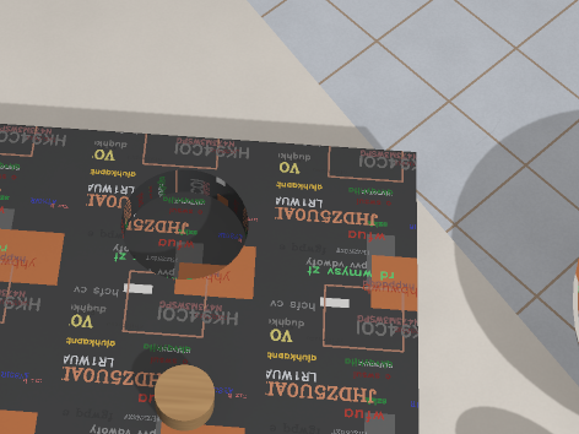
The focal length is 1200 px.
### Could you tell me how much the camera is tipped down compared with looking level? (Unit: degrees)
Approximately 59°

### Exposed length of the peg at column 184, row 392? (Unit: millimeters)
Approximately 7 millimetres

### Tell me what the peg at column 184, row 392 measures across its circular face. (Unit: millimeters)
Approximately 16 millimetres

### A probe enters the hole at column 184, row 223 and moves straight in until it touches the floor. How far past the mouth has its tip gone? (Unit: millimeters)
Approximately 12 millimetres

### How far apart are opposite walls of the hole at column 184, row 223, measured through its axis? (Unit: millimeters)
Approximately 36 millimetres

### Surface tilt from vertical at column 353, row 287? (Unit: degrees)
Approximately 90°

